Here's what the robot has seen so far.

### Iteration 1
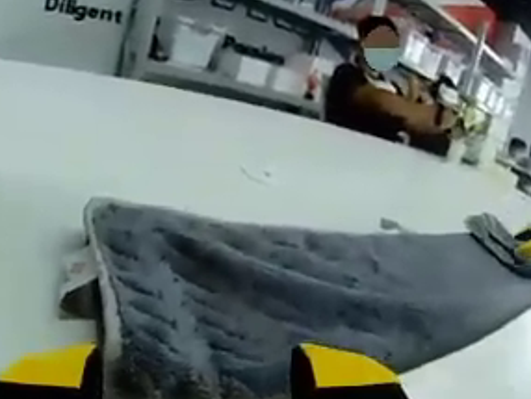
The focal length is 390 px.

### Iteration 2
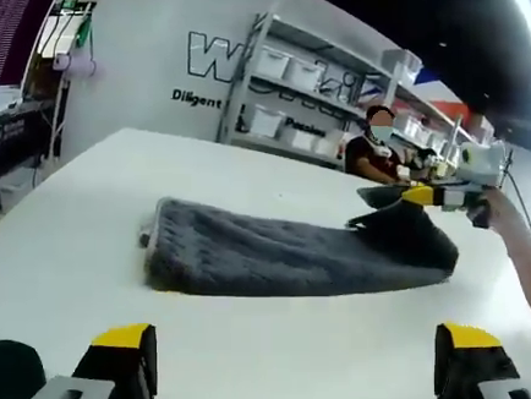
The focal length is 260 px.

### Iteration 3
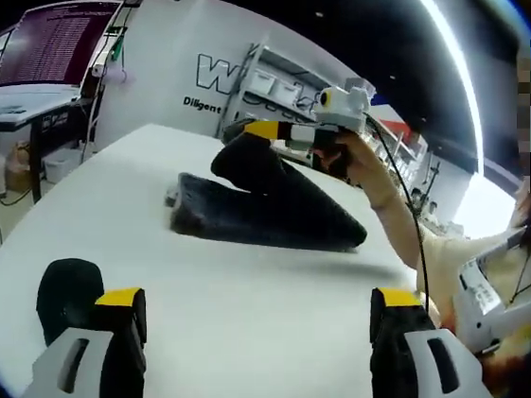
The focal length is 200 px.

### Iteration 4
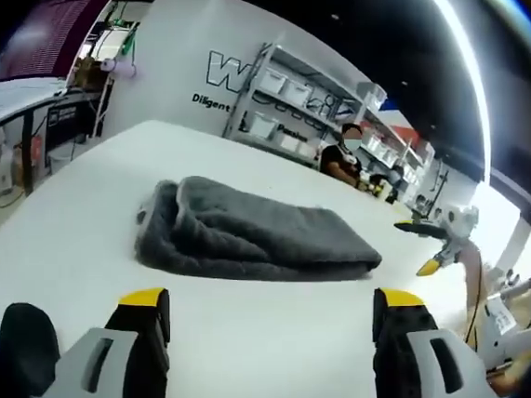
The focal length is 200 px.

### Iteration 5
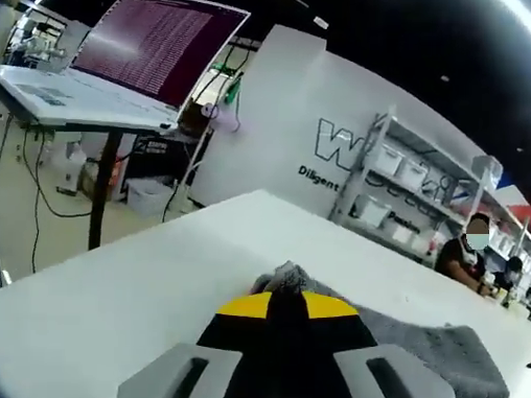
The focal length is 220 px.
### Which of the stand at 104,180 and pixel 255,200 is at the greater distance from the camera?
That would be pixel 255,200.

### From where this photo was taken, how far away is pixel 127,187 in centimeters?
Depth: 171.7 cm.

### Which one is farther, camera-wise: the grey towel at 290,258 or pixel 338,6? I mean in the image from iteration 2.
Pixel 338,6 lies farther out.

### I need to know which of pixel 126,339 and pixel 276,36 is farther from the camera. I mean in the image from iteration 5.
The more distant is pixel 276,36.

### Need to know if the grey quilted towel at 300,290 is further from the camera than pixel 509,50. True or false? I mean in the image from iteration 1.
false

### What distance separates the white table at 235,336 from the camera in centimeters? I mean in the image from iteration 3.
Roughly 14.2 cm.

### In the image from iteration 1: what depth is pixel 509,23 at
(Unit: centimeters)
435.0 cm from the camera.

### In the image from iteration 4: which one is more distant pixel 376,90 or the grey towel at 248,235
Pixel 376,90 sits farther back.

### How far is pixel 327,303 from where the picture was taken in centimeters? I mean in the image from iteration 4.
21.8 cm, roughly.

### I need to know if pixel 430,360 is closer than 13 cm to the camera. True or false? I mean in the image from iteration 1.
false

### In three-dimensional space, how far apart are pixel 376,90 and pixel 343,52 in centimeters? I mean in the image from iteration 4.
Straight line: 88.2 cm.

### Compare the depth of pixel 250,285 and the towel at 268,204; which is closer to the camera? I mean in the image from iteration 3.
The closer one is pixel 250,285.

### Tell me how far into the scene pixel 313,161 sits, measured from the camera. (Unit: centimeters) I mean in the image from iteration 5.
Estimated at 259.9 cm.

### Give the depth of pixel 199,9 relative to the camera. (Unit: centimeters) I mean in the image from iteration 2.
Approximately 208.8 cm.

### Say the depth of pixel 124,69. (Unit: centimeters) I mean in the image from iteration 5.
It's about 28.3 cm away.

